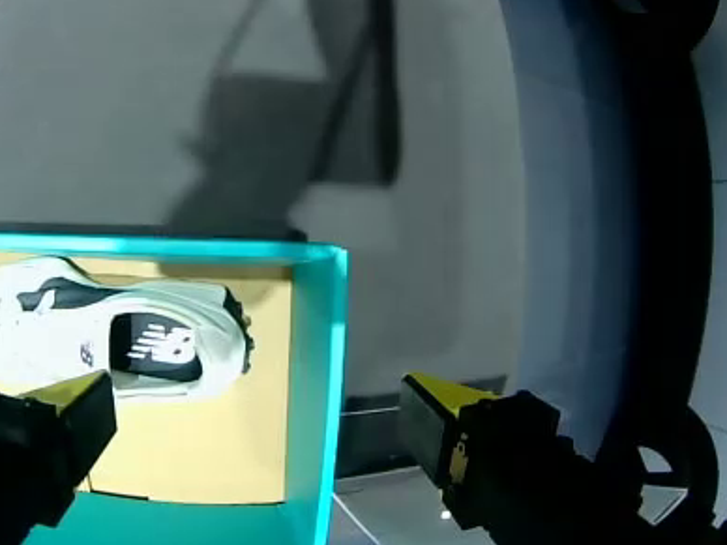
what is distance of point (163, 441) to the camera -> Roughly 33.1cm from the viewpoint.
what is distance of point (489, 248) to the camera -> Roughly 44.3cm from the viewpoint.
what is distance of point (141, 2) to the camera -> Roughly 28.7cm from the viewpoint.
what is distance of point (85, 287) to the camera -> Roughly 24.7cm from the viewpoint.
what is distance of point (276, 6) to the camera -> Roughly 33.6cm from the viewpoint.
